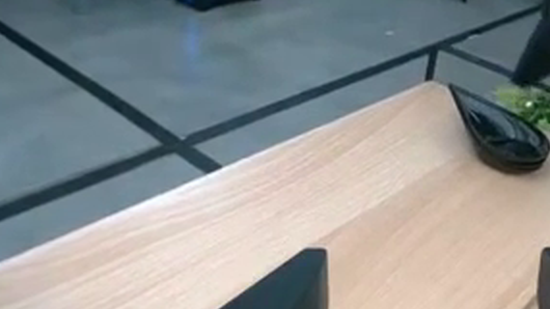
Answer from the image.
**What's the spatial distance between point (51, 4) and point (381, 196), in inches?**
approx 144.9 in

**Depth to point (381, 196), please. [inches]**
Somewhere near 15.2 in.

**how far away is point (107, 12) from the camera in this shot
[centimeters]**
The camera is 366.0 cm from point (107, 12).

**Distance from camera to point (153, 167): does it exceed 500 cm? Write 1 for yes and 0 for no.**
0

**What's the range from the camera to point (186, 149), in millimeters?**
Its depth is about 2452 mm.

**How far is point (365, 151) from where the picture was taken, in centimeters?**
It's about 43.4 cm away.

